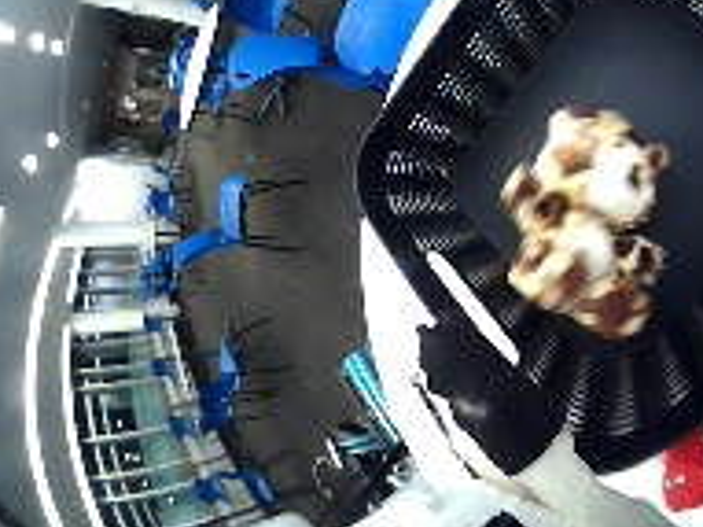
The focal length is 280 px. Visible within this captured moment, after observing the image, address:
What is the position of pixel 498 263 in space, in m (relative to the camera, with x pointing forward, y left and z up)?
(0.247, -0.142, -0.004)

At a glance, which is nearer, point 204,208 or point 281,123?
point 281,123

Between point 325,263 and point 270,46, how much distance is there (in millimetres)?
1394

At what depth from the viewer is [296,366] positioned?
2403 millimetres

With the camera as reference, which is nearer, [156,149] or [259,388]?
[259,388]

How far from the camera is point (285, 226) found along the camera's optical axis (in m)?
2.263

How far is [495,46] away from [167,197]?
219.95 inches

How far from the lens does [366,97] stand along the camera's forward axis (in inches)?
58.86

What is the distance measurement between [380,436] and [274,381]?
2546 mm

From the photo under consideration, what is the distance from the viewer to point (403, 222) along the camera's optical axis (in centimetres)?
22.3

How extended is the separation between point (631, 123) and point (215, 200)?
13.594ft

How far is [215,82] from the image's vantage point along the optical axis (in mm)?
2283

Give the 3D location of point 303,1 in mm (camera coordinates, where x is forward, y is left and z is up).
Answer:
(1898, 564, 2431)

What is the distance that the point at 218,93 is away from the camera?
7.163ft

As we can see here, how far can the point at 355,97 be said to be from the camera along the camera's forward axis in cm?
156.2

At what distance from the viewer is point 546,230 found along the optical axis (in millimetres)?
166

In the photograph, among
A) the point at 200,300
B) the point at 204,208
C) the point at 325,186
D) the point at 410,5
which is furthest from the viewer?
the point at 200,300

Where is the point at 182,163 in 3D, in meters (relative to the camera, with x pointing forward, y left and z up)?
(5.428, 3.830, 2.016)

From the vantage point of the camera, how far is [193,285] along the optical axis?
4961mm

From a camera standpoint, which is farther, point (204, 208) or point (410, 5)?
point (204, 208)

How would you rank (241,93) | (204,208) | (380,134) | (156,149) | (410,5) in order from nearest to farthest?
(380,134) < (410,5) < (241,93) < (204,208) < (156,149)

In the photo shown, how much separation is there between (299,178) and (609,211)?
2.108 metres

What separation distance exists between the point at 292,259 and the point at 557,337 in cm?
212.7
